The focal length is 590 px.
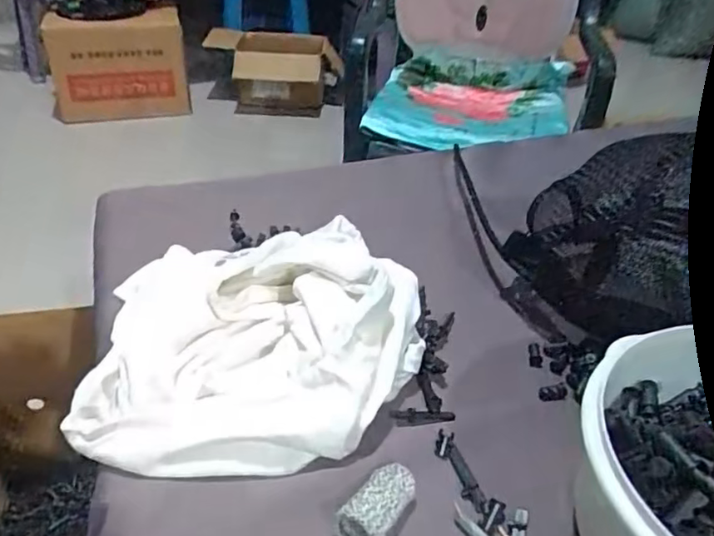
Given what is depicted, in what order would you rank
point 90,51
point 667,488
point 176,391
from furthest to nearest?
point 90,51 → point 176,391 → point 667,488

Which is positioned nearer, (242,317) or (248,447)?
(248,447)

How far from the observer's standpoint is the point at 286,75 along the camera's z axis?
6.110 ft

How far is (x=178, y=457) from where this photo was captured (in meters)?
0.31

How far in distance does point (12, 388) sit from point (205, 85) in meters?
1.47

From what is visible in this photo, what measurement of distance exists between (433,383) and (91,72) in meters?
1.79

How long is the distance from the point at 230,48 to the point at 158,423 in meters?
1.78

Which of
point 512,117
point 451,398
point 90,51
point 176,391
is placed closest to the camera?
point 176,391

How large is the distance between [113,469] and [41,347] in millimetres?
510

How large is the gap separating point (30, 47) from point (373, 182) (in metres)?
2.19

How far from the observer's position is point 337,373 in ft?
1.04

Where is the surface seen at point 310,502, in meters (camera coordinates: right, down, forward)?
(-0.024, 0.120, 0.301)

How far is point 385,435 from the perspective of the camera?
0.33 m

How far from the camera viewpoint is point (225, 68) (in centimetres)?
195.3

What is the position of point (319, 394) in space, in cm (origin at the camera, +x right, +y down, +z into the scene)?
(-2.0, 6.8, 31.6)

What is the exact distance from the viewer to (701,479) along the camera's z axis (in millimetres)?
235

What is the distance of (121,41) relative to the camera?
167.5 centimetres

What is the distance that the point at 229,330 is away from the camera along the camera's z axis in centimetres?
36.0

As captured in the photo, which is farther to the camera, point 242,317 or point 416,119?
point 416,119

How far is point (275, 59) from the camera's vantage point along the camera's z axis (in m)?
1.88

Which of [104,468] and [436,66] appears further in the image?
[436,66]

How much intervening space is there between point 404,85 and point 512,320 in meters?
0.88

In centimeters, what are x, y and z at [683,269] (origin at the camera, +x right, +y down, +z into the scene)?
(20.8, 0.1, 37.2)
